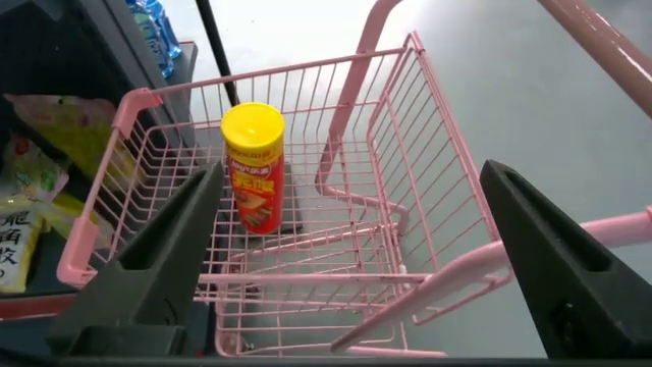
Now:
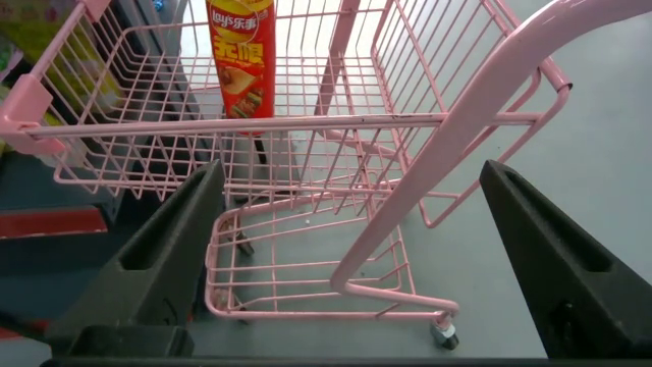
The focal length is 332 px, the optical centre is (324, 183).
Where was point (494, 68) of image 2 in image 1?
[455, 273]
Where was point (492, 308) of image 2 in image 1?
[481, 346]
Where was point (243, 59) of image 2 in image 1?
[257, 188]
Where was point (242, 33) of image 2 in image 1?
[257, 175]
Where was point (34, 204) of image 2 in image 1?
[70, 288]
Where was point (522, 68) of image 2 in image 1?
[475, 277]
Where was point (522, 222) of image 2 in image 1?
on the gripper
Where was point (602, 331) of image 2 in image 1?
on the gripper
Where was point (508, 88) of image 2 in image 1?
[466, 284]
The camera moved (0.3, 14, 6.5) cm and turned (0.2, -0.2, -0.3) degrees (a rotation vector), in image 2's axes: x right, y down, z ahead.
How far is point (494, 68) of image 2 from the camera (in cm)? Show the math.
Match in image 1: (455, 273)
Lens distortion: small
Corrected for the turn = (455, 273) rotated by (-0.2, 0.2, 0.3) degrees = (456, 275)
Parallax in y = 275 - 68 = 207 px
Pixels from centre = 275 - 183 = 92 px
Depth = (focal length * move down - pixels from centre * move ahead) / parallax = (332 * 14 - 92 * 6.5) / 207 = (4648 - 598) / 207 = 4050 / 207 = 19.6 cm
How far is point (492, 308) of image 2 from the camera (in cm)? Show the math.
Match in image 1: (481, 346)
Lens distortion: small
Corrected for the turn = (481, 346) rotated by (-0.2, 0.2, 0.3) degrees = (482, 349)
Parallax in y = 349 - 308 = 41 px
Pixels from centre = 349 - 183 = 166 px
Depth = (focal length * move down - pixels from centre * move ahead) / parallax = (332 * 14 - 166 * 6.5) / 41 = (4648 - 1079) / 41 = 3569 / 41 = 87.0 cm
